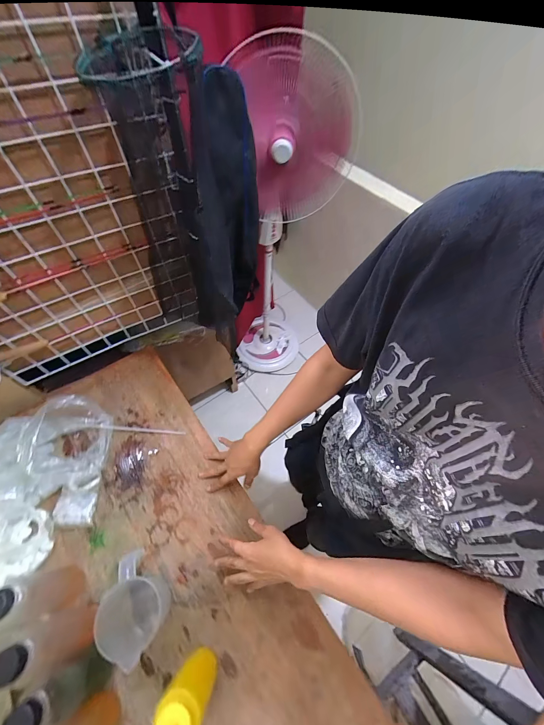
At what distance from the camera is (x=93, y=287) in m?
0.679

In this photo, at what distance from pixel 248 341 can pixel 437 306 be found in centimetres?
148.4

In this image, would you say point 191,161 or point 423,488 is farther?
point 191,161

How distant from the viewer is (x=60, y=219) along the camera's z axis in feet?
1.800

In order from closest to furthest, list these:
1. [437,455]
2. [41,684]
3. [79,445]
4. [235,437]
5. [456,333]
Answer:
[456,333] → [437,455] → [41,684] → [79,445] → [235,437]

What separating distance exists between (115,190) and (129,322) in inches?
14.00

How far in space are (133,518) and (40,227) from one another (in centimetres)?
62.5

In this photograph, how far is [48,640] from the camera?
435mm

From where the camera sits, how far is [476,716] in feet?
2.663

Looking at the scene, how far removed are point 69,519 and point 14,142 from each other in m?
0.701

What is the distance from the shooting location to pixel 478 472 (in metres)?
0.225

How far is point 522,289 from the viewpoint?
7.48 inches

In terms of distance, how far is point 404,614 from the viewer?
346 millimetres

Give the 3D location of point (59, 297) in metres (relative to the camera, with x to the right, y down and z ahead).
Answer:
(-0.499, -0.153, 0.649)

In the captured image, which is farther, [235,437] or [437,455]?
[235,437]

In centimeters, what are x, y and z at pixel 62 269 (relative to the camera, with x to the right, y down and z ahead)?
(-46.0, -20.3, 60.6)

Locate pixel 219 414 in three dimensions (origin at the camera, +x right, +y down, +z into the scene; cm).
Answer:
(-28.9, 28.5, 153.0)

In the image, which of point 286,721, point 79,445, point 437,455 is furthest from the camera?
point 79,445

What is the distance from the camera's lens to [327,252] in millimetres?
1579

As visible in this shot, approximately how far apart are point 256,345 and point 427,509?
4.750 feet

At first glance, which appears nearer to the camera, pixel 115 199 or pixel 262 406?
pixel 115 199

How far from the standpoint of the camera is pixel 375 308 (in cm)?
31.8

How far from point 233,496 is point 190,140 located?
81.0 centimetres
